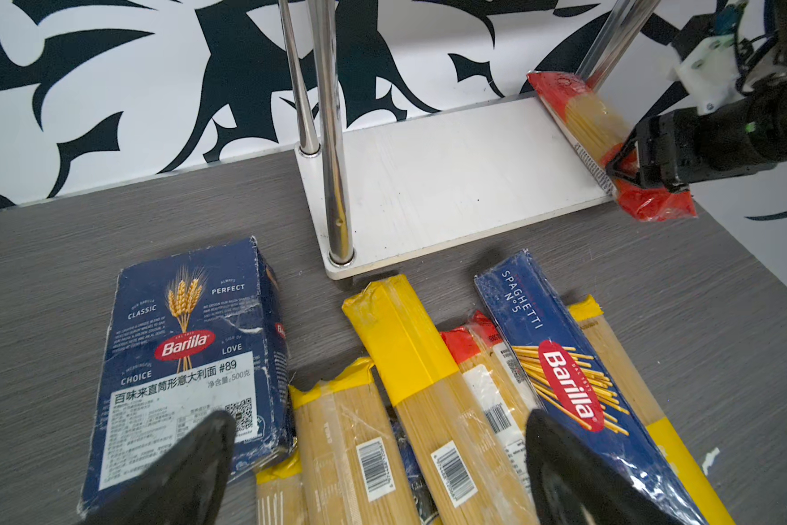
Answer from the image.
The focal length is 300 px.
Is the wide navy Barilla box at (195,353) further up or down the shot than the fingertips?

up

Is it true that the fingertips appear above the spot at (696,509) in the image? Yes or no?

yes

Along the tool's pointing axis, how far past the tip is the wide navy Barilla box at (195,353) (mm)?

143

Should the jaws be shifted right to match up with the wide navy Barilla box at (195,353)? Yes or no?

no

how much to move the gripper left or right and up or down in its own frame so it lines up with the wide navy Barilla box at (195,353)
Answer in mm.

left: 157 / down: 103

